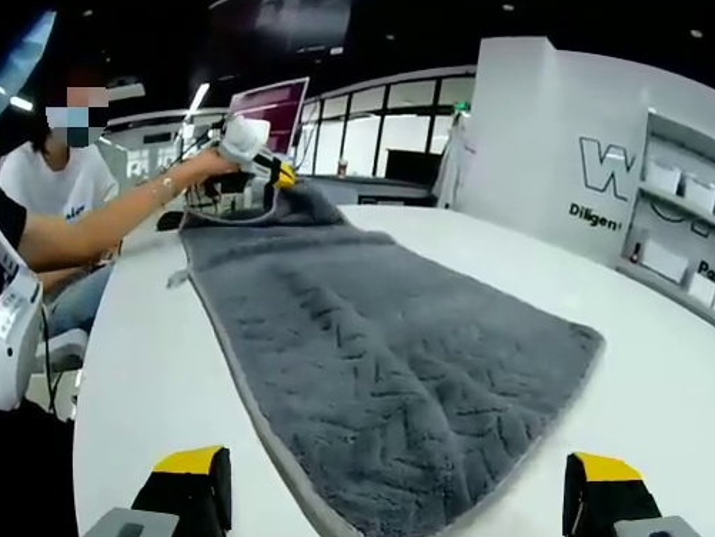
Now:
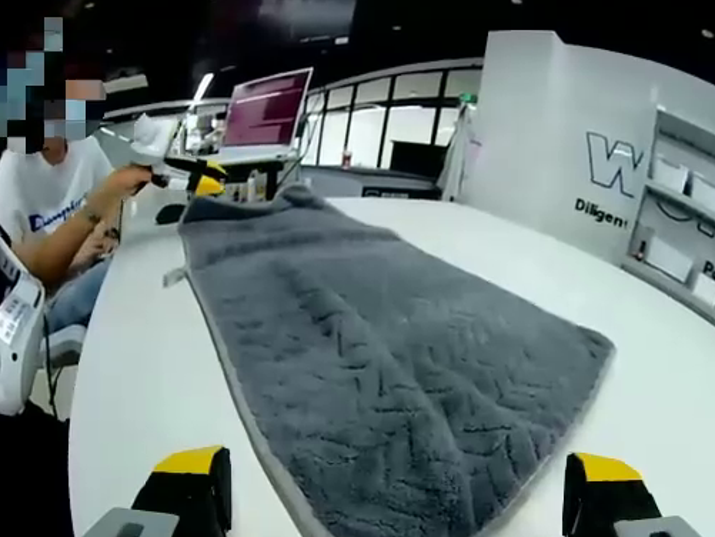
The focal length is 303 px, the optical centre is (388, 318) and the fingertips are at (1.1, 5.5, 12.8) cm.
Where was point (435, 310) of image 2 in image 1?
[430, 308]
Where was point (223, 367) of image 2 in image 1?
[226, 358]
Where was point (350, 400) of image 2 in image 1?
[348, 386]
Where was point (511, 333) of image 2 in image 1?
[503, 328]
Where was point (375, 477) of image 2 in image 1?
[373, 455]
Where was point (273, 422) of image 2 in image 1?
[275, 405]
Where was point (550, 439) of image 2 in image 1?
[541, 422]
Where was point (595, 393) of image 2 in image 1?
[586, 381]
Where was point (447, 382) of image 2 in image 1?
[440, 370]
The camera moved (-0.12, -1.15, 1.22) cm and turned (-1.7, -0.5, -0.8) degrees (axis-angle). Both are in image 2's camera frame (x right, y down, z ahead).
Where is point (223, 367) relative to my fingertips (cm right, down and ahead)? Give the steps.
Same point in image 1: (226, 358)
Lens distortion: too large to triangulate
Estimated depth ≈ 18.0 cm
Right of the camera ≈ -11.1 cm
Down from the camera ≈ 3.3 cm
From the fingertips = (right, down, depth) − fingertips = (-11.1, 3.3, 18.0) − (1.1, 5.5, 12.8) = (-12.2, -2.2, 5.2) cm
Between the fingers? no
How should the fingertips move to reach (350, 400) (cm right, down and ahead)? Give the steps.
Same point in image 1: (348, 386)
Lens distortion: small
Without the rotation = (348, 386) rotated by (1.7, 0.5, 0.8) degrees = (350, 376)
Disparity in y = 376 − 400 = -24 px
Pixels from centre = 376 − 318 = 58 px
Depth = (focal length × move down − pixels from centre × move ahead) ÷ disparity = (303 × (-1.15) − 58 × 1.22) ÷ (-24) = (-348.45 − 70.76) ÷ (-24) = -419.21 ÷ (-24) = 17.5 cm
Right of the camera ≈ -2.3 cm
Down from the camera ≈ 4.9 cm
From the fingertips = (right, down, depth) − fingertips = (-2.3, 4.9, 17.5) − (1.1, 5.5, 12.8) = (-3.4, -0.6, 4.7) cm
Between the fingers? no
